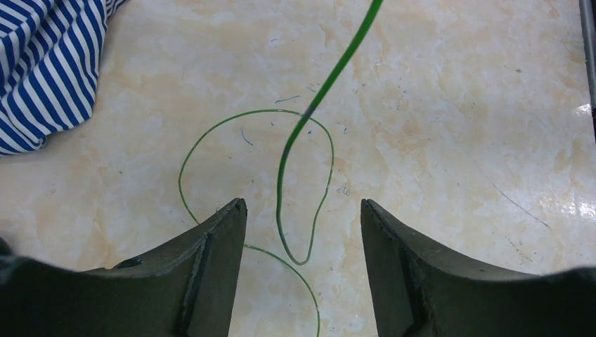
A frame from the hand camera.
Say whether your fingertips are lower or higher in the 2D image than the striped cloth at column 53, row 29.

Lower

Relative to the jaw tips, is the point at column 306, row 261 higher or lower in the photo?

Lower

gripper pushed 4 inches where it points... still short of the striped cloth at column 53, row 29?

Yep

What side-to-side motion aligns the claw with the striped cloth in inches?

8.1 to the left

